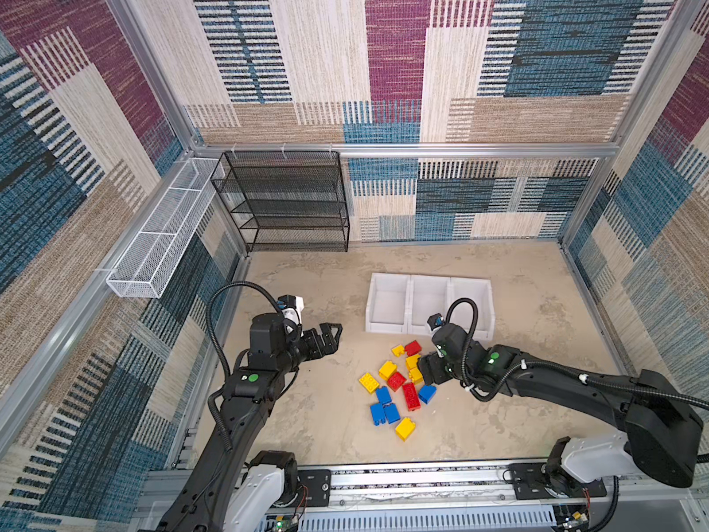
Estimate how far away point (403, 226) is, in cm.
121.6
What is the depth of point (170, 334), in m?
0.856
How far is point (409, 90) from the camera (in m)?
0.850
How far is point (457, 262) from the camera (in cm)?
119.2
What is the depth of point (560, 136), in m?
0.960
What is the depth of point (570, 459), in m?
0.624
